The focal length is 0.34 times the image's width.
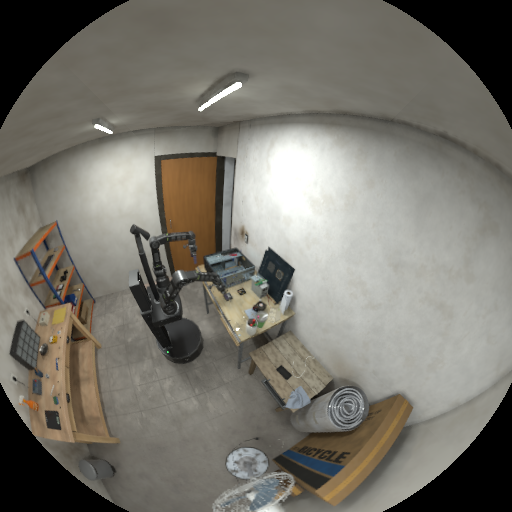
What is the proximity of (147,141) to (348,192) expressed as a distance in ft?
7.662

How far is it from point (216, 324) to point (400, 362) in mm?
2211

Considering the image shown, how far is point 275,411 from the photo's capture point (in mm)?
1353

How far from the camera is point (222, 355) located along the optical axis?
6.239 feet

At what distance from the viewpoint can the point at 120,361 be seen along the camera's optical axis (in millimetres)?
1457

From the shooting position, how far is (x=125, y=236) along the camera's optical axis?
205.7cm

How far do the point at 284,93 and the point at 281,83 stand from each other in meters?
0.140

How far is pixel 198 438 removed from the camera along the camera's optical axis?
976 millimetres

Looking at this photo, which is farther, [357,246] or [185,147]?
[185,147]

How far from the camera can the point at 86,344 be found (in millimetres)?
1251

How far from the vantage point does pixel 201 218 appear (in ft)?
8.750

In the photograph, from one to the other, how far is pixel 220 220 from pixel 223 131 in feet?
4.850

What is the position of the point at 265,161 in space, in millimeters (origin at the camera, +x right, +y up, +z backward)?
(84, 835, -1364)

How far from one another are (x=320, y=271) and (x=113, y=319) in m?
2.944

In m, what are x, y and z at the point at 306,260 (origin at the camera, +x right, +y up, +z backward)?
(0.382, -0.034, -1.263)

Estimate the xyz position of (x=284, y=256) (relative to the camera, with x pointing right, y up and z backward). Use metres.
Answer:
(0.247, -0.004, -1.479)

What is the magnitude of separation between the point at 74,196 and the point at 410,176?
326.4 cm

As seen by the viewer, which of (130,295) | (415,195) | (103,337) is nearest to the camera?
(415,195)

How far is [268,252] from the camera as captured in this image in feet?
5.414

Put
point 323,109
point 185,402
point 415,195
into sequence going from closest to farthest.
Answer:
1. point 415,195
2. point 323,109
3. point 185,402

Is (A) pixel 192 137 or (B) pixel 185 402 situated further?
(A) pixel 192 137

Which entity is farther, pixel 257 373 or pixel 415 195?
pixel 257 373

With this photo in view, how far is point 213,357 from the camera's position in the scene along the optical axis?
6.099 ft
